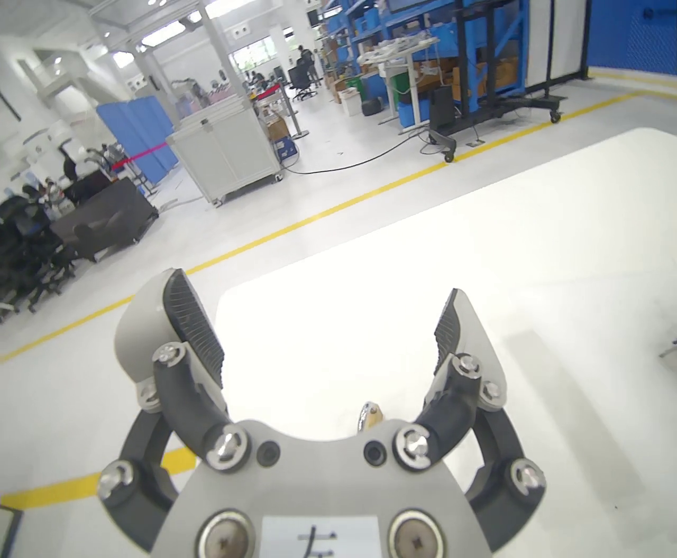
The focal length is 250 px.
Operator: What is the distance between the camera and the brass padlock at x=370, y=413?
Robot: 25.7 centimeters.
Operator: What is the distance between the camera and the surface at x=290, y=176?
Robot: 301.1 centimeters.
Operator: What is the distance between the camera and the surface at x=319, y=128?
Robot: 437.2 centimeters.
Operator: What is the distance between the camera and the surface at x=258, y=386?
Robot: 35.3 centimeters.
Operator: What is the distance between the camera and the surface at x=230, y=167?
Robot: 284.4 centimeters.
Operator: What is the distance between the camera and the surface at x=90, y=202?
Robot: 286.3 centimeters.
